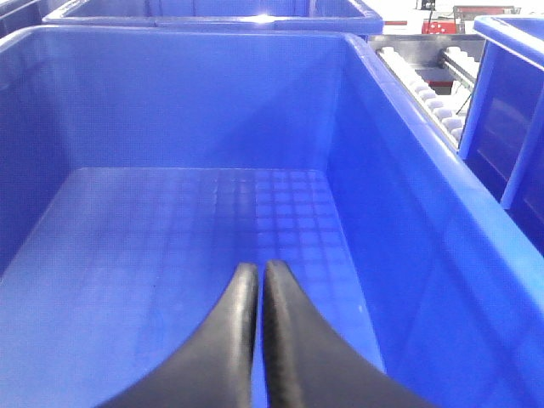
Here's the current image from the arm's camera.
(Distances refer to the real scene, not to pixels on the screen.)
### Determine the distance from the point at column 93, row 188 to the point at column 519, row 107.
45.0 cm

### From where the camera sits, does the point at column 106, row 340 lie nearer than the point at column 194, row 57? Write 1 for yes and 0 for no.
1

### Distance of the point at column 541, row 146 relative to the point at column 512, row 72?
8.4 cm

